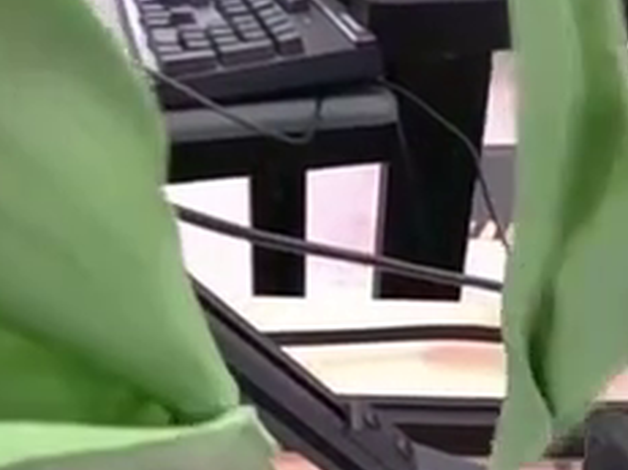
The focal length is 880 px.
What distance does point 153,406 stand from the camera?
8.8cm

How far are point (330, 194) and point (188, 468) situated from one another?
59.3cm

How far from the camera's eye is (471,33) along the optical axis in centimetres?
59.3

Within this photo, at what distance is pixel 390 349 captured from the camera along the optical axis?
1.479ft

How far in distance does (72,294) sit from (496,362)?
379mm

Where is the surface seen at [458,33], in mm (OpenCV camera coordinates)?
(96, -133, 592)

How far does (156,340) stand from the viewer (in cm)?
8.4

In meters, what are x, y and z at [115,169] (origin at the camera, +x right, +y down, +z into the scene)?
(-0.018, -0.006, 0.081)

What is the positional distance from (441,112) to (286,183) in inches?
4.82

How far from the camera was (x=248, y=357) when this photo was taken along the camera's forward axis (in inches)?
12.41

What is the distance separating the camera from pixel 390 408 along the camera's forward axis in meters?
0.403

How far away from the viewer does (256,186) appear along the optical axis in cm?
60.0

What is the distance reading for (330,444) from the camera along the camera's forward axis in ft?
1.080

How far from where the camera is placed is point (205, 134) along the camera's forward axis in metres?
0.566

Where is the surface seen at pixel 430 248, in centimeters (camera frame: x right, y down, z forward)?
(9.1, 1.2, 67.9)
